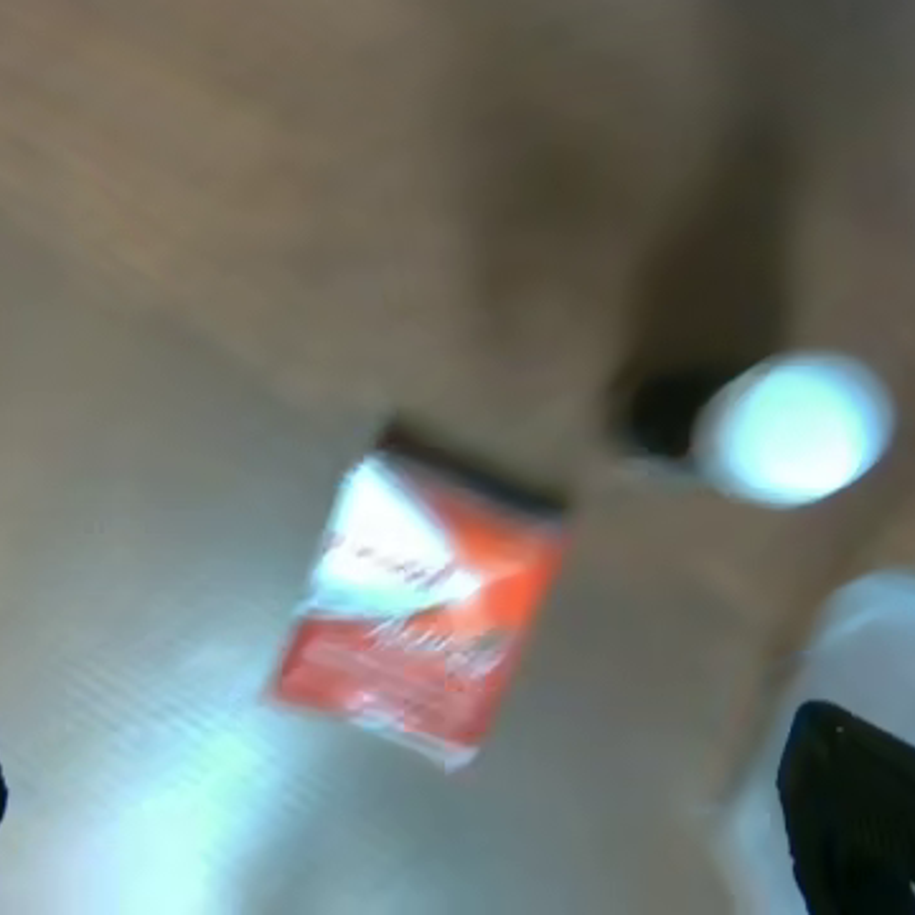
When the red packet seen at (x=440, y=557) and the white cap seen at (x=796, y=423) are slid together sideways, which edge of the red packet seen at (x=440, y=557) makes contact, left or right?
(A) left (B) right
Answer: (B)
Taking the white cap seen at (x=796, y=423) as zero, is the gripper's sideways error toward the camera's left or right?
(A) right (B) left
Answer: (B)
